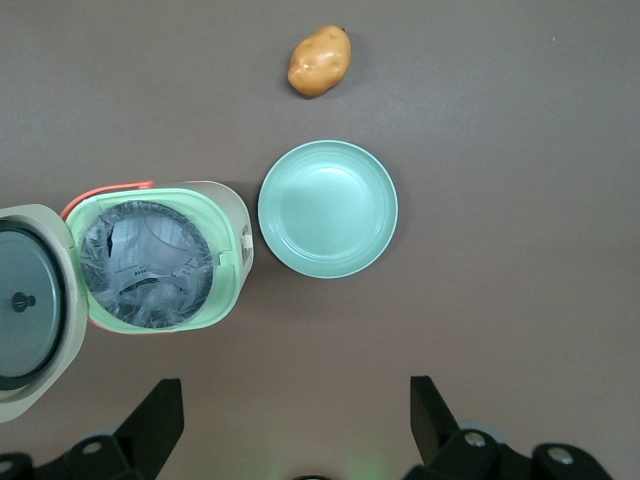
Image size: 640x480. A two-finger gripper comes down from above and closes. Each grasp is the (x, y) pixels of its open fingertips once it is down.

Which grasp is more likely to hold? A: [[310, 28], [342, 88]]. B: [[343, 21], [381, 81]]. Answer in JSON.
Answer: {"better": "A", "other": "slips"}

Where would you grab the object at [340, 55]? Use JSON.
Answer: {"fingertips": [[300, 34], [339, 92]]}

